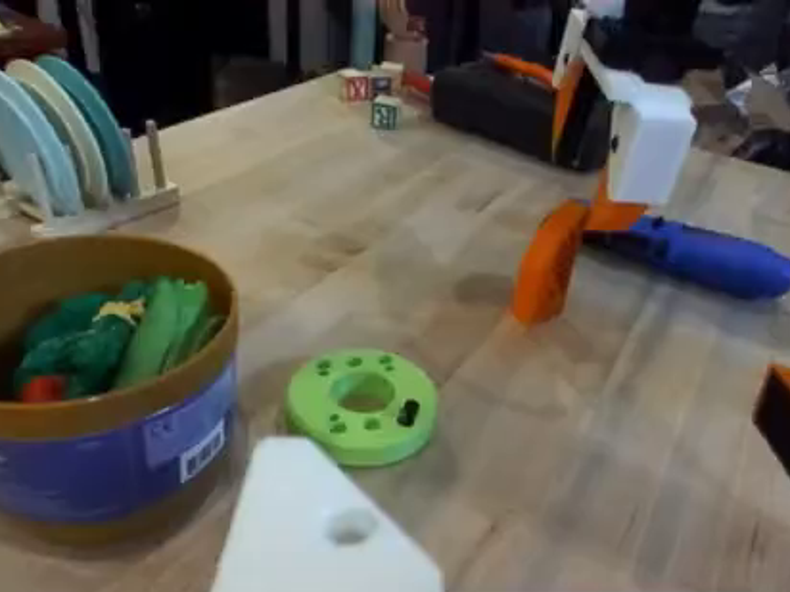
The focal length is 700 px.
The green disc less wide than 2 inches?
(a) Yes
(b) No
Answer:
(b)
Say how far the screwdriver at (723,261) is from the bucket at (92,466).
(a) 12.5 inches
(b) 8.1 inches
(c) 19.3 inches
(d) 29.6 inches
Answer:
(c)
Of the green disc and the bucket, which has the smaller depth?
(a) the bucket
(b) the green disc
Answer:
(a)
